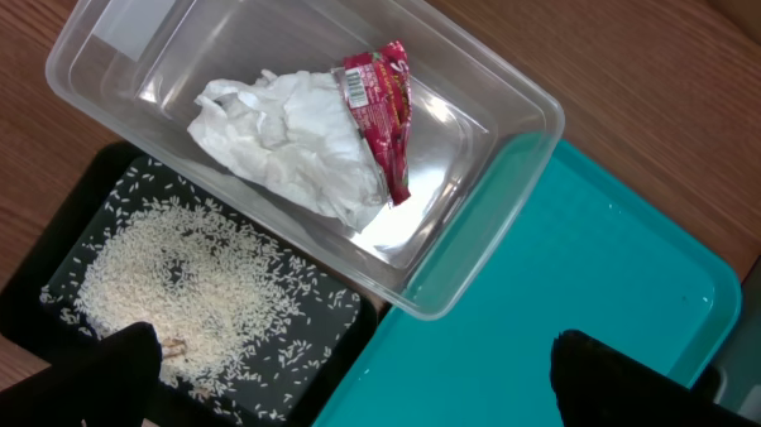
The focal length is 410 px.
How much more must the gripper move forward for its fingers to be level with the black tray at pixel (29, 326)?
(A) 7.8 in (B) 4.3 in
A
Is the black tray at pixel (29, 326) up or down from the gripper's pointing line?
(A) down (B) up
A
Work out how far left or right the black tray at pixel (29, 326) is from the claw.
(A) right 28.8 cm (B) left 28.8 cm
B
